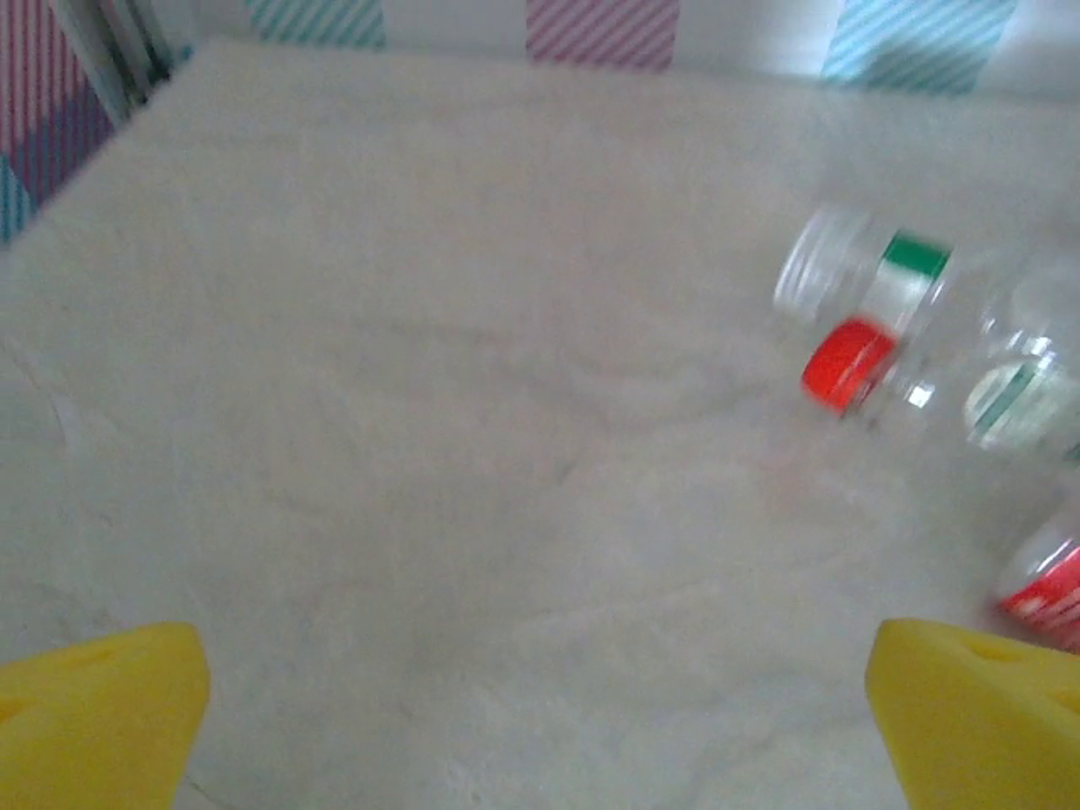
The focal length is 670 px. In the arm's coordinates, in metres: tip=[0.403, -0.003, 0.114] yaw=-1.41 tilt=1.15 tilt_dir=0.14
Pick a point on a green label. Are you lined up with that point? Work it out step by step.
Green label: at (913, 253)
Going straight down, the gripper lands at: (522, 788)
Gap right in the image ≈ 0.130 m
Gap up in the image ≈ 0.147 m
Image right, in the arm's axes = (cos(yaw), sin(yaw)) = (cos(-1.41), sin(-1.41)) = (0.160, -0.987)
Image up, in the arm's axes = (-sin(yaw), cos(yaw)) = (0.987, 0.160)
Move = gap right × image right + gap up × image up = 0.130 × (0.160, -0.987) + 0.147 × (0.987, 0.160) = (0.166, -0.105) m
New position = tip + move = (0.403, -0.003) + (0.166, -0.105) = (0.569, -0.108) m
Length of the move = √(0.166² + (-0.105)²) = 0.196 m
Lined up (within 0.02 m)? 0.196 ≥ 0.02, so no
